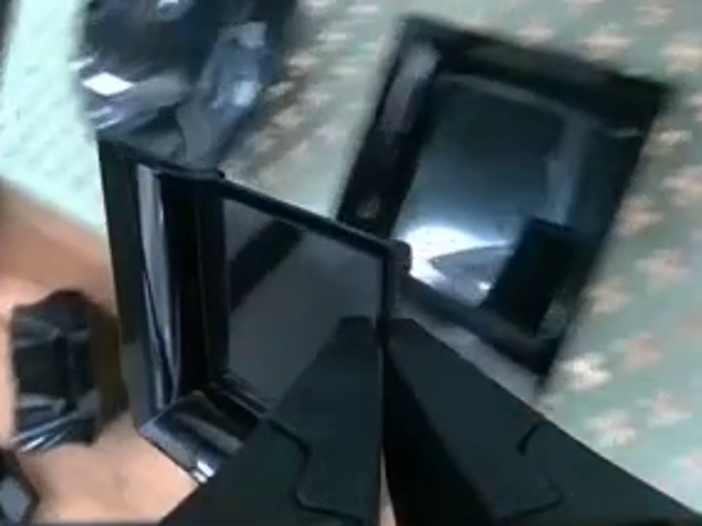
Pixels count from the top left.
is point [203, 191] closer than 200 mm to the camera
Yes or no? yes
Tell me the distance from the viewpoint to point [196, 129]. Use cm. I'd say 20.1 cm.
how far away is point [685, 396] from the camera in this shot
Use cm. It's roughly 15.0 cm from the lens.
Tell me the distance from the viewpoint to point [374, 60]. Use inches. Point [374, 60] sits about 7.7 in away.
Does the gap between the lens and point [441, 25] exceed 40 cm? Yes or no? no
